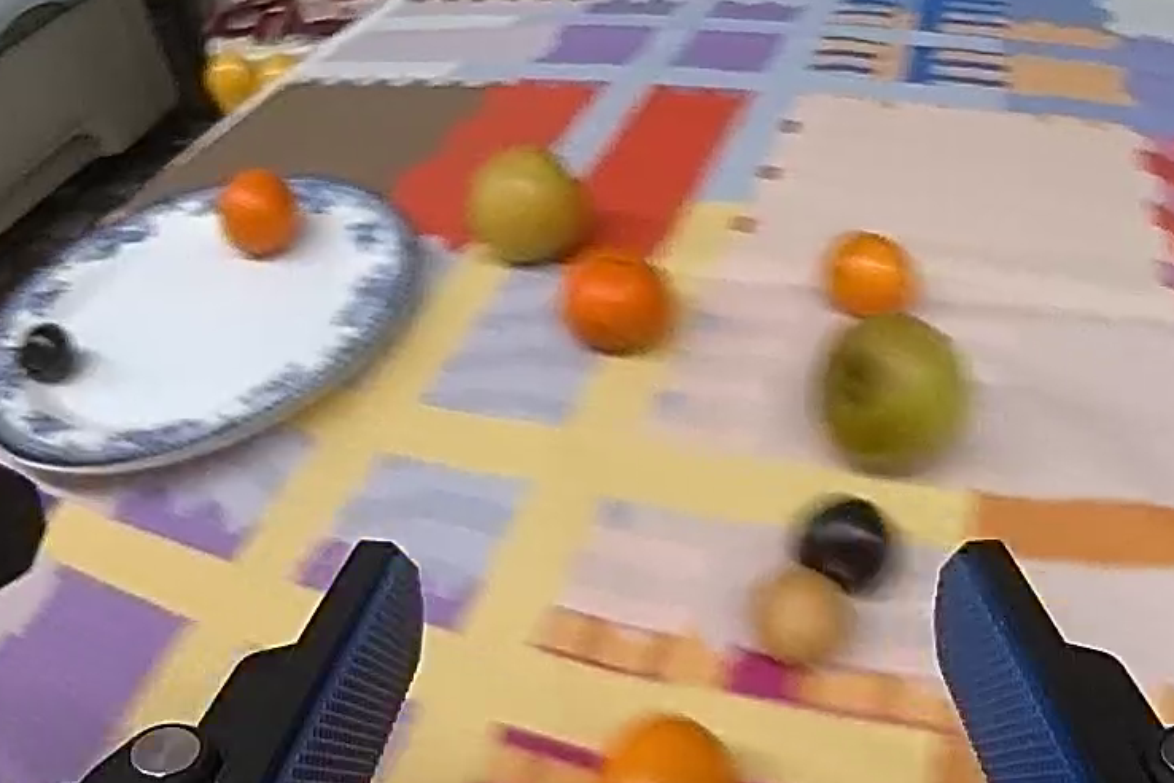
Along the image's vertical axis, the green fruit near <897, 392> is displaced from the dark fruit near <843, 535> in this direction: up.
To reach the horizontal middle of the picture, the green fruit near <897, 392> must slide left.
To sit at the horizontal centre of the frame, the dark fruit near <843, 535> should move left.
